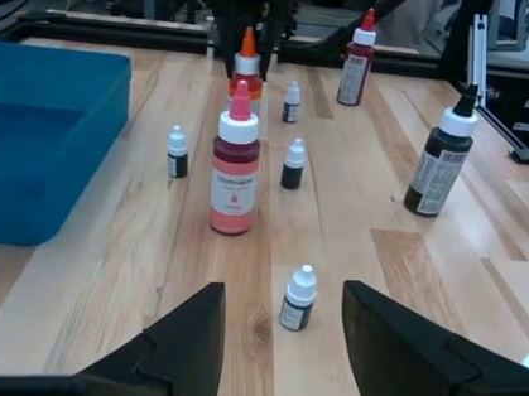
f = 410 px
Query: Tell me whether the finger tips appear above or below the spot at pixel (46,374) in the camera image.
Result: Above.
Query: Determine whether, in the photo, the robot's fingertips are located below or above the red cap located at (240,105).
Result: Below.
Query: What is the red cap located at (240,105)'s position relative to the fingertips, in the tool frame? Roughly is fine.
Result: Left: 0.02 meters, up: 0.04 meters, forward: 0.20 meters.
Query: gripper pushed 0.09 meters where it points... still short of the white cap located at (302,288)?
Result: Yes.
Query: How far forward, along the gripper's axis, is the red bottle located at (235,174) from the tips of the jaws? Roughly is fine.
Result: About 0.20 meters.
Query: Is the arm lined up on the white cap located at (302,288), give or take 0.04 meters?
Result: No.
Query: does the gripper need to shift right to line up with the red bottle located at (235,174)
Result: No.
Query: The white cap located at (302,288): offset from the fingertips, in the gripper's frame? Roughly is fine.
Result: Right: 0.02 meters, down: 0.06 meters, forward: 0.13 meters.
